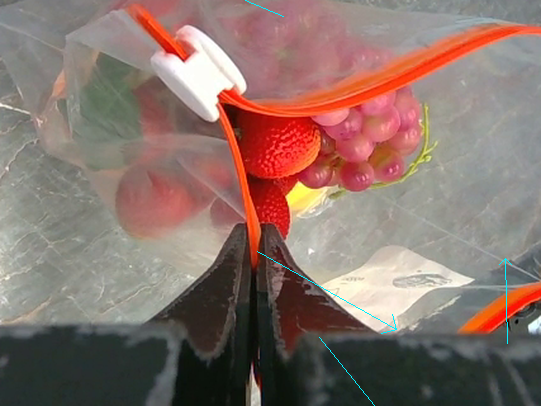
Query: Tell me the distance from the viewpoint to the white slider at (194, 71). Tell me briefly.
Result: 13.3 centimetres, roughly.
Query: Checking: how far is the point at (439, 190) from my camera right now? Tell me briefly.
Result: I'd estimate 46.0 centimetres.
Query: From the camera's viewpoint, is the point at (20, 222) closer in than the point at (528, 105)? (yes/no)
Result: yes
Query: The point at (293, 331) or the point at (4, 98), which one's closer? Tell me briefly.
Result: The point at (293, 331), I think.
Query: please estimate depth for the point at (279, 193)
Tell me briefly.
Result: Maybe 24.0 centimetres.
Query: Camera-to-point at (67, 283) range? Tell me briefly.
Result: Depth: 32.7 centimetres.
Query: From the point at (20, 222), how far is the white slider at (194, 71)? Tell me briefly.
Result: approx 22.3 centimetres
